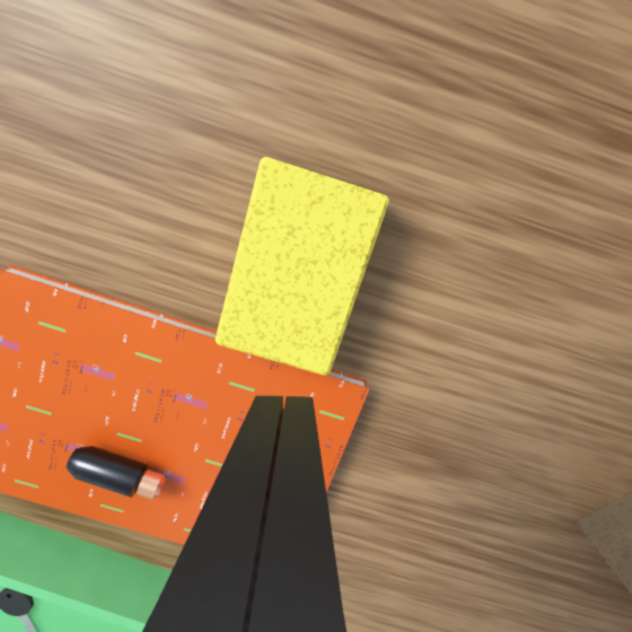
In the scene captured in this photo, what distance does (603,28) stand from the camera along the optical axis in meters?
0.20

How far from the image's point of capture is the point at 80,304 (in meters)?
0.23

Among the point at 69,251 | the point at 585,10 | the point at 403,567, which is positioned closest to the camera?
the point at 585,10

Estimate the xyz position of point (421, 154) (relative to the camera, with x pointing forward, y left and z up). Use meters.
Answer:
(0.213, -0.053, 0.082)

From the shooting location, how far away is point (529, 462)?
263 millimetres

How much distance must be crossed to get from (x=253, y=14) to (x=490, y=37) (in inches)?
4.39

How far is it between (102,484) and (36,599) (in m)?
0.15

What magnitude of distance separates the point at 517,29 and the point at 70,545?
0.40 metres

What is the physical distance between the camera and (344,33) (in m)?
0.20

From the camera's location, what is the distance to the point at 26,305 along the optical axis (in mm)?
229

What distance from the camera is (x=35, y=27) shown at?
0.659ft

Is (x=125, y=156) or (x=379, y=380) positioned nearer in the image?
(x=125, y=156)

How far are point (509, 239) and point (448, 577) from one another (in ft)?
0.76

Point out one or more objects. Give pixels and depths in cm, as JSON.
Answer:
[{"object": "book", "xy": [134, 401], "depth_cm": 24.4}, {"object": "sponge", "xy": [299, 265], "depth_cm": 19.8}, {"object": "plug", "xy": [114, 472], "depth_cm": 23.9}, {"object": "key", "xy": [18, 607], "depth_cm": 29.9}]

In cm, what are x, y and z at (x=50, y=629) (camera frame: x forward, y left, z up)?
(30.9, 19.5, -22.9)

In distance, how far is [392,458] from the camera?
0.26 meters

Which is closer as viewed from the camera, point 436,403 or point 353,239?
point 353,239

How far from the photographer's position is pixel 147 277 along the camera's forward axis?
23.5 cm
